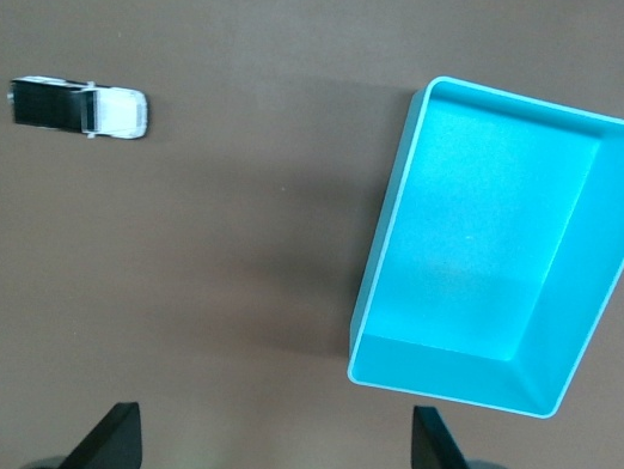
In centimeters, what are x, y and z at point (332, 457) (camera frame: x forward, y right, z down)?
(64.1, 2.9, 31.5)

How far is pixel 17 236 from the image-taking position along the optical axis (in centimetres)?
55.2

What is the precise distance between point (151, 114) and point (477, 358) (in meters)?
0.491

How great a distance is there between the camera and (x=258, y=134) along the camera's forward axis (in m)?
0.519

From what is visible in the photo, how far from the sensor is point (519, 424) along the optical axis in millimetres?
624

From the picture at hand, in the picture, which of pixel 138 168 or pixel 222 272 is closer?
pixel 138 168

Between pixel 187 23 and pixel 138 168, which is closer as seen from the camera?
pixel 187 23

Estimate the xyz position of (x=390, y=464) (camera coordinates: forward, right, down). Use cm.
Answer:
(64.5, 11.1, 32.8)

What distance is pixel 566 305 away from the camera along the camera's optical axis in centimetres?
52.0

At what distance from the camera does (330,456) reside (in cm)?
64.0

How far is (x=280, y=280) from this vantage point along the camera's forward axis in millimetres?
567

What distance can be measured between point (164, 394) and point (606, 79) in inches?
25.69

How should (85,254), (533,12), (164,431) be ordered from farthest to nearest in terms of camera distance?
(164,431) → (85,254) → (533,12)

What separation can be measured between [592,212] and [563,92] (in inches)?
5.31

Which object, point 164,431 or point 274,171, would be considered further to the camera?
point 164,431

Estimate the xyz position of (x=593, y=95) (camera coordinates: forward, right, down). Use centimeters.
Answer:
(50.6, 30.7, -15.2)

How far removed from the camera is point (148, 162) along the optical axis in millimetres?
528

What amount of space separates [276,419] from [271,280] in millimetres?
204

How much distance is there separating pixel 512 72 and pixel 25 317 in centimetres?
65.0

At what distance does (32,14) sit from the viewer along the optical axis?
0.486 meters

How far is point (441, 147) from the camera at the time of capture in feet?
1.709

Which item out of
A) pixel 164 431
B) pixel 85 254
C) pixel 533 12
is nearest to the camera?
pixel 533 12

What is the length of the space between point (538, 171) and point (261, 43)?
13.37 inches
